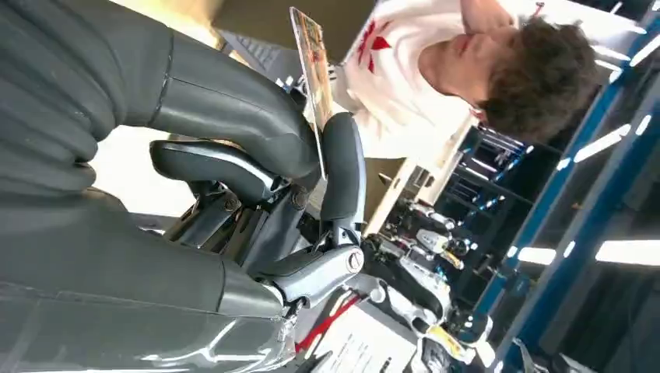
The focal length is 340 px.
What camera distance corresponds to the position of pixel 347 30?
331 mm

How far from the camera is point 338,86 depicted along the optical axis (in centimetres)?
88.1

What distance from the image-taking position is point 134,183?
488 mm

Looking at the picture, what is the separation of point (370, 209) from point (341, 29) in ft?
7.84

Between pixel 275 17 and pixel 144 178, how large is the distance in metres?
0.30

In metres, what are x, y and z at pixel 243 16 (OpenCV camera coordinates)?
(-0.110, -0.220, 0.426)

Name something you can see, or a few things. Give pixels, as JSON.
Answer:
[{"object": "card", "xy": [310, 65]}]

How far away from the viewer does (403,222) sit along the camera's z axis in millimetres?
4349

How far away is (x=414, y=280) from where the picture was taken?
1.89m

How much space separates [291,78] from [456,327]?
1753 millimetres

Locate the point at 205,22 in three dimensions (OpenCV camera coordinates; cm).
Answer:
(-17.2, -23.0, 46.1)

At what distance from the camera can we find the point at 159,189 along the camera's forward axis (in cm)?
53.5

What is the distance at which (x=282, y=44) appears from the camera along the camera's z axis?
37.4 centimetres

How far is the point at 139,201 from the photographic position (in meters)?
0.51
